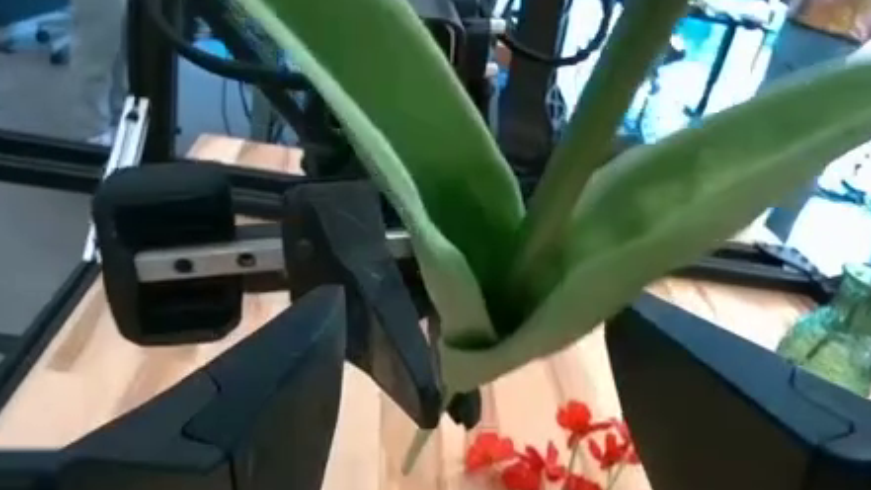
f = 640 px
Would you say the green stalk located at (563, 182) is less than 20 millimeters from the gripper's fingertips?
No
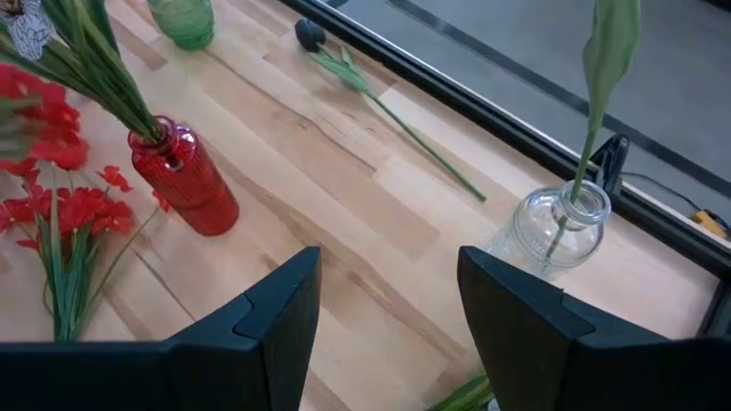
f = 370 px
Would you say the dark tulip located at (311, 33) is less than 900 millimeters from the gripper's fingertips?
Yes
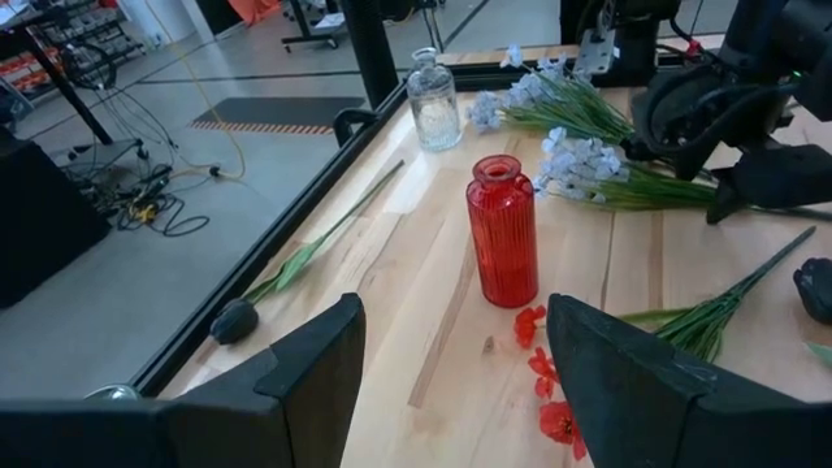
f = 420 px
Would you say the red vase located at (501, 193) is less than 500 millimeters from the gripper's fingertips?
Yes
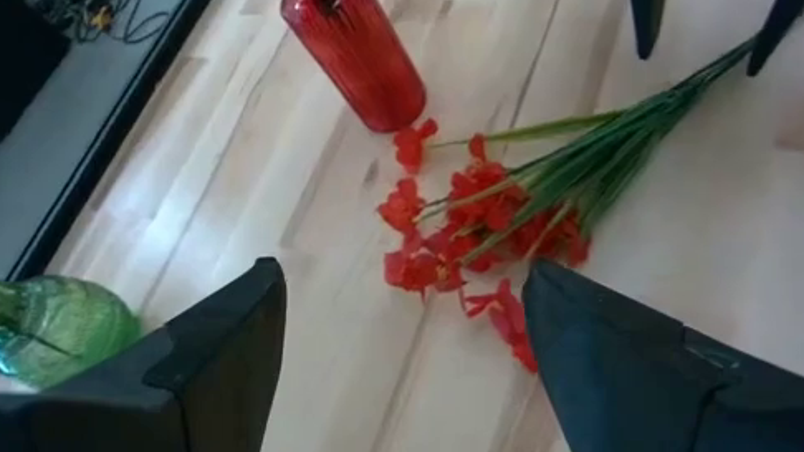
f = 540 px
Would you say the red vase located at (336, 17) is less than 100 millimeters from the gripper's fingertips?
No
